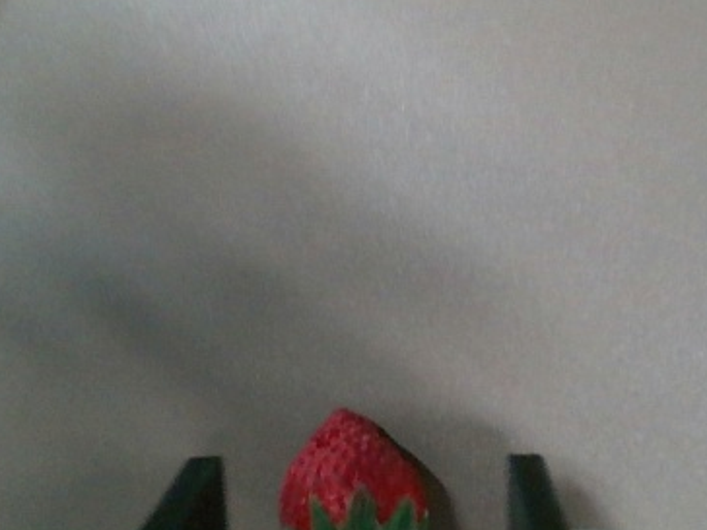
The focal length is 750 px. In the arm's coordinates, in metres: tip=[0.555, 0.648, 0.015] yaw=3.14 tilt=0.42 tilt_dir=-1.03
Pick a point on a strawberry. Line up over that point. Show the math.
Strawberry: pixel (354, 525)
Going straight down, the gripper lands at: (365, 488)
Gap right in the image ≈ -0.002 m
Gap up in the image ≈ -0.007 m
Image right, in the arm's axes = (cos(yaw), sin(yaw)) = (cos(3.14), sin(3.14)) = (-1.000, 0.002)
Image up, in the arm's axes = (-sin(yaw), cos(yaw)) = (-0.002, -1.000)
Move = gap right * image right + gap up * image up = -0.002 * (-1.000, 0.002) + (-0.007) * (-0.002, -1.000) = (0.002, 0.007) m
Goal = tip + move = (0.555, 0.648) + (0.002, 0.007) = (0.557, 0.655) m
Length of the move = sqrt(0.002^2 + 0.007^2) = 0.007 m
Lined up before moving (within 0.02 m)? 0.007 < 0.02, so yes
